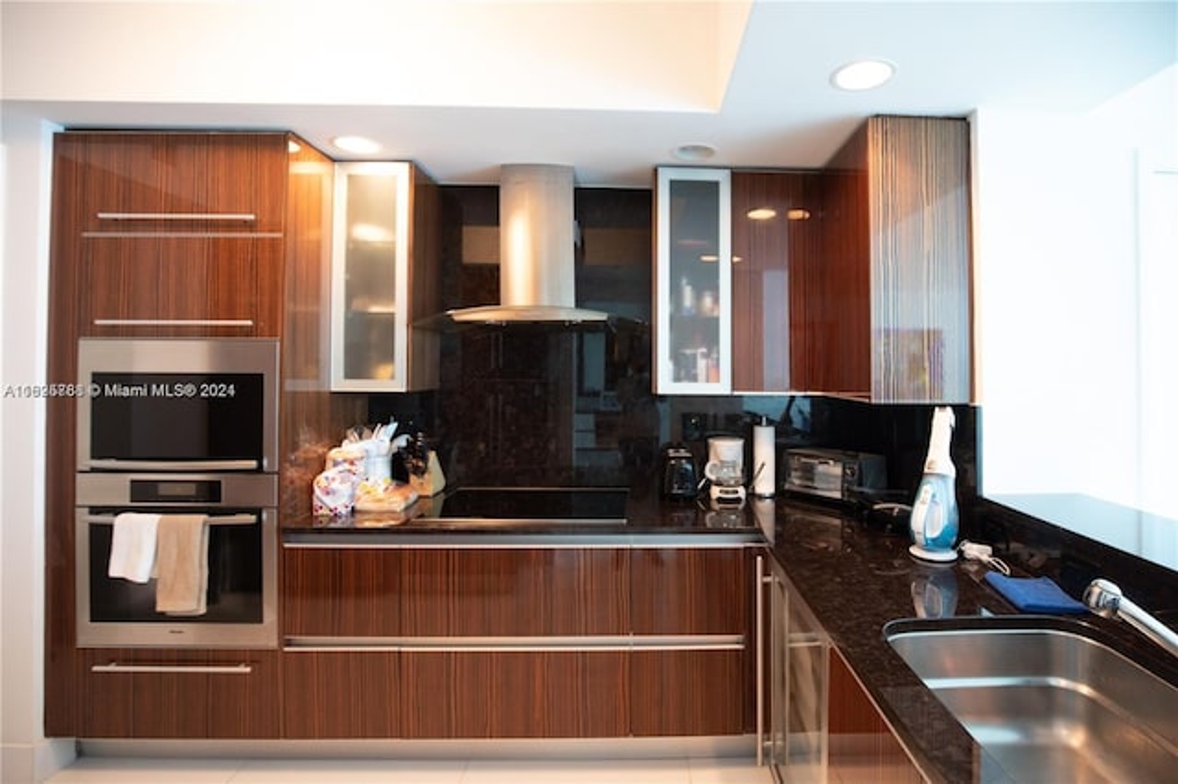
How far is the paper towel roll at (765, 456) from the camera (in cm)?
218.6
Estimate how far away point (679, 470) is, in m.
2.148
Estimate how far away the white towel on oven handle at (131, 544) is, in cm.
173.7
